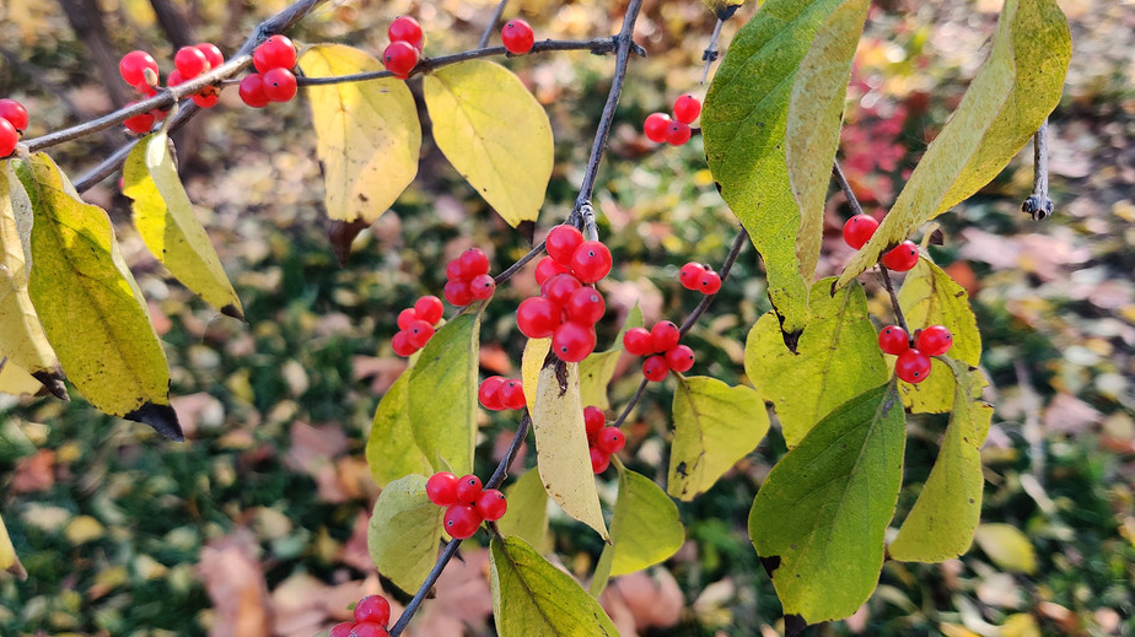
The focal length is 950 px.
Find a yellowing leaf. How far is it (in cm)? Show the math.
Position in the image: (91, 302)
Edge pixels: (31, 158), (168, 437)
Apparent span = √((168 − 31)² + (437 − 158)²) = 311 px
Actual span ≈ 4.7 cm
Depth = focal length × actual span / apparent span = 950 × 4.7 / 311 = 14.4 cm
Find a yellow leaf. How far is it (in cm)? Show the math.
Position in the image: (175, 223)
Edge pixels: (135, 145), (241, 320)
Apparent span = √((241 − 135)² + (320 − 145)²) = 205 px
Actual span ≈ 3.6 cm
Depth = focal length × actual span / apparent span = 950 × 3.6 / 205 = 16.7 cm
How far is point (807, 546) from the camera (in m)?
0.17
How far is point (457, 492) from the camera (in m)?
0.18
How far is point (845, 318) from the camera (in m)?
0.18
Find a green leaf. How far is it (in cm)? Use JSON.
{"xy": [765, 108], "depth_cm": 13.1}
